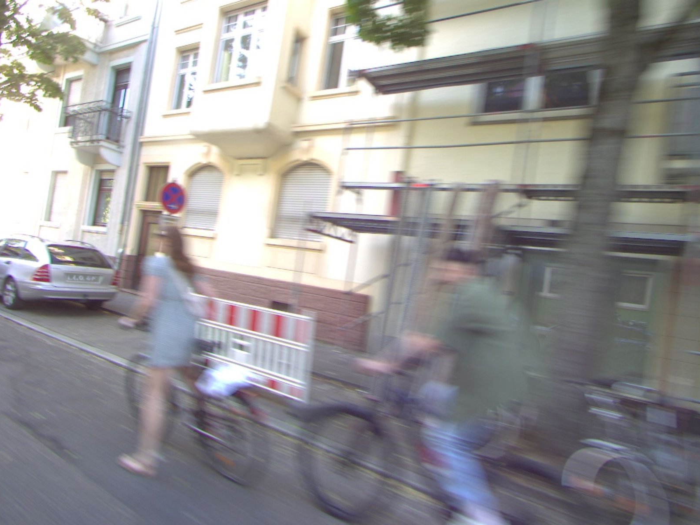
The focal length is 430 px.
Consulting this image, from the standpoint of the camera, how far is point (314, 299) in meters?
9.15

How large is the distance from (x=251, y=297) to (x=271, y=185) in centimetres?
258

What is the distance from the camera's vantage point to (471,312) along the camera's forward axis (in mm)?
2357

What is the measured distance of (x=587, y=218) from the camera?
3.93 m

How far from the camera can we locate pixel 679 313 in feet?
17.7

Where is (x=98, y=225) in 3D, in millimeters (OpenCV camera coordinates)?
(-8410, -1184, 14921)

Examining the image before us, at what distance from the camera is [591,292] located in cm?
387

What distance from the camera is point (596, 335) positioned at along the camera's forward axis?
3.91 m

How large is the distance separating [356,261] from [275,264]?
221cm

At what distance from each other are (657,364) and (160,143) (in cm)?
1310

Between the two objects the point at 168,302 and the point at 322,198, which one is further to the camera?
the point at 322,198

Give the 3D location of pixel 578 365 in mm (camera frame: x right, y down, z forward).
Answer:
(2145, 934, 3923)

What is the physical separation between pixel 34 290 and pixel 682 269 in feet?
35.4

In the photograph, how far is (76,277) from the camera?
8.82m

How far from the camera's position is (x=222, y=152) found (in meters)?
10.9

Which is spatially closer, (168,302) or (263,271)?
(168,302)

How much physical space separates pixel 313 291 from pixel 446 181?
138 inches

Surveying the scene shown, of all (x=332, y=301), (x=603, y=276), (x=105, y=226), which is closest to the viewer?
(x=603, y=276)

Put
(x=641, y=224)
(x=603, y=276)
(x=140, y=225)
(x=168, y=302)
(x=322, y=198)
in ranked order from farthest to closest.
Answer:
(x=140, y=225), (x=322, y=198), (x=641, y=224), (x=603, y=276), (x=168, y=302)

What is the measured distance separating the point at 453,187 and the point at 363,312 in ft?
10.1

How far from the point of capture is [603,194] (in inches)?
152

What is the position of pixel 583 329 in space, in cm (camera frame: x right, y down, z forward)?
(216, 60, 389)

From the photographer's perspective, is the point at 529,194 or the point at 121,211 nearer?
the point at 529,194
